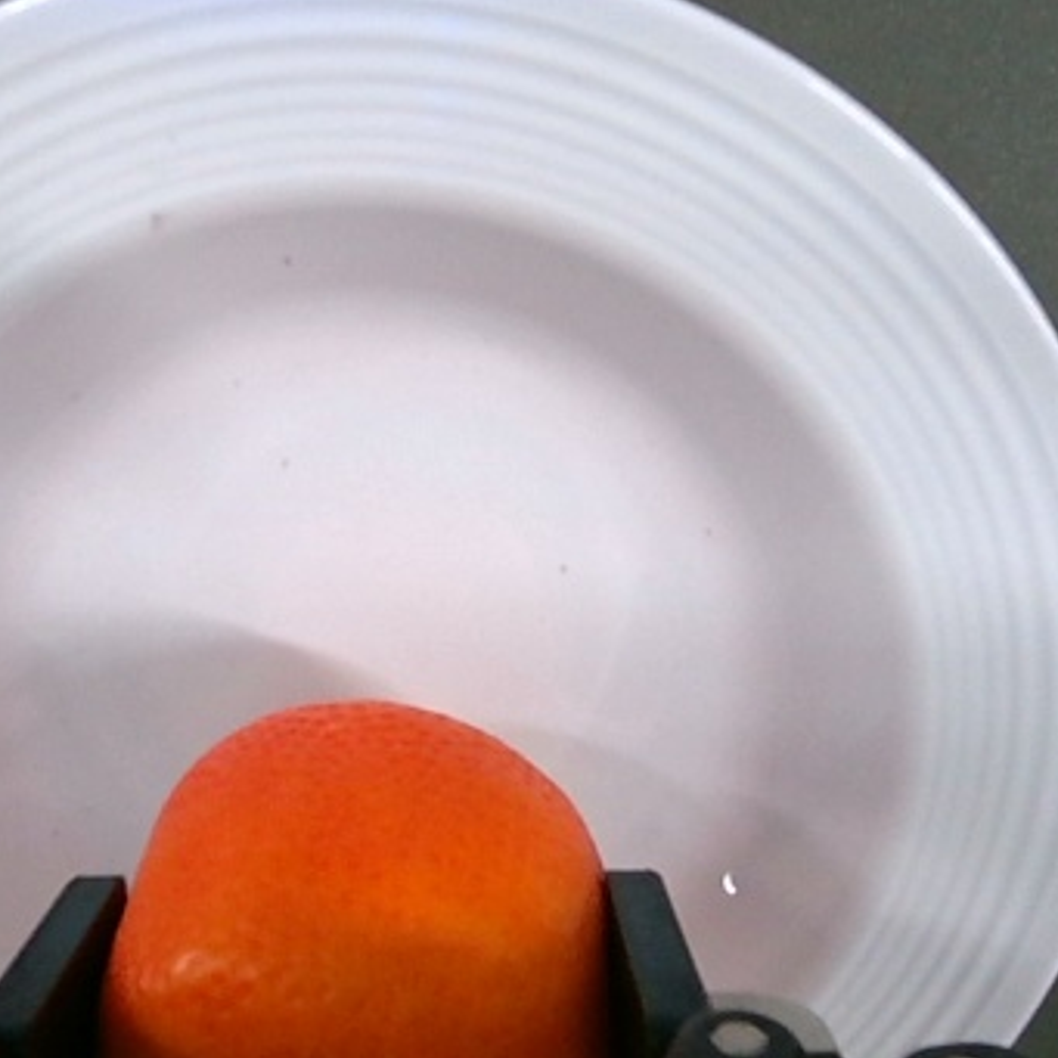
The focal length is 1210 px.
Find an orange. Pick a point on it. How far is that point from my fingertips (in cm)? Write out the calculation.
Where the fingertips would meet: pixel (368, 979), depth ≈ 16.4 cm
Orange: pixel (355, 991), depth ≈ 12.4 cm
Forward = object depth - fingertip depth = 12.4 - 16.4 = -4.0 cm
Right of the fingertips ≈ 0.1 cm
Down from the fingertips ≈ -1.4 cm
Total distance = √(forward² + right² + down²) = √((-4.0)² + 0.1² + (-1.4)²) = 4.2 cm
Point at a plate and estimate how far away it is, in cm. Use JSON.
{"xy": [271, 318], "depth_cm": 17.7}
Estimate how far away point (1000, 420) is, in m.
0.164
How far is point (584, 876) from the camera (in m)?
0.146
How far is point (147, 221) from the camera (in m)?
0.162
